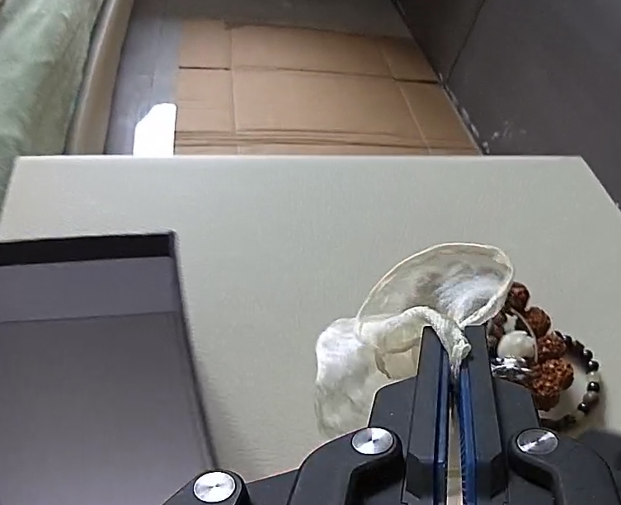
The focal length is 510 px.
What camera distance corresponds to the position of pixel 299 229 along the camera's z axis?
0.969 feet

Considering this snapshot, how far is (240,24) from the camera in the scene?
1284 millimetres

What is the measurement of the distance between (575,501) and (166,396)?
0.189m

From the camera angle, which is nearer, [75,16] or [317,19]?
[75,16]

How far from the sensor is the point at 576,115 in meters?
0.817

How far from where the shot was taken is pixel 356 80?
1214 mm

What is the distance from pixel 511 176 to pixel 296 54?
3.308 feet

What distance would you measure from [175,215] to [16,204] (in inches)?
4.00

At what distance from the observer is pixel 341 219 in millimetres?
306

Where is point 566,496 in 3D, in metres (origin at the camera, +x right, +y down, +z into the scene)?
(0.035, 0.037, 0.062)

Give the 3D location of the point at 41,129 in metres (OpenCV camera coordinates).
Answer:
(-0.225, -0.089, 0.364)

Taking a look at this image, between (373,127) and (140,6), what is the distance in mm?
775

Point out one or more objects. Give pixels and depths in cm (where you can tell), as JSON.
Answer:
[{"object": "open black box", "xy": [67, 395], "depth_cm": 20.6}, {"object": "bed", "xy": [34, 7], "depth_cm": 40.3}, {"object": "sheer white pouch", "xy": [438, 296]}]

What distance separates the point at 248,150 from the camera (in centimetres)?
99.2

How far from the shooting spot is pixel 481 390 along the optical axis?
0.097 metres

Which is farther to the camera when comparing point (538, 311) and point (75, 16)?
point (75, 16)

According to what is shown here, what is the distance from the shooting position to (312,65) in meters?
1.222

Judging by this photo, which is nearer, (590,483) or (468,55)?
(590,483)
